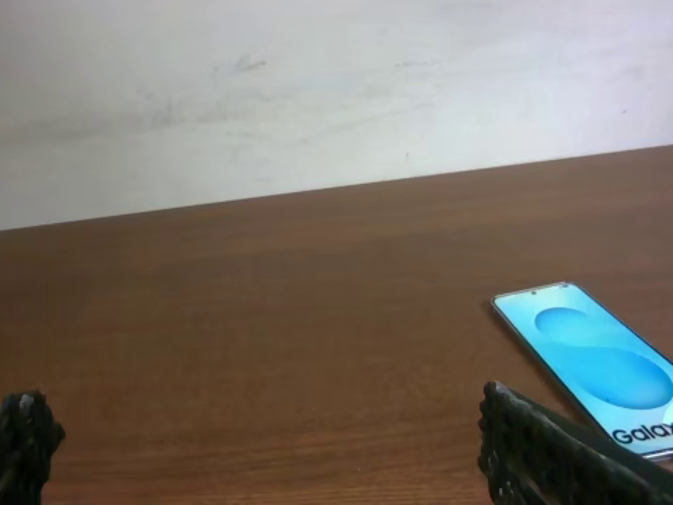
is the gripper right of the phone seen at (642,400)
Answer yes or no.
no
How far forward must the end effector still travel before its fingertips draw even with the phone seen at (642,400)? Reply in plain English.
The gripper's remaining advance to be level with the phone seen at (642,400) is 12.9 centimeters.
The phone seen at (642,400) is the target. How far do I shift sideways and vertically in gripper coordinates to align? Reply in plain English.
To center the phone seen at (642,400) on the tool axis, the gripper moves 21.8 centimeters to the right and 12.1 centimeters down.
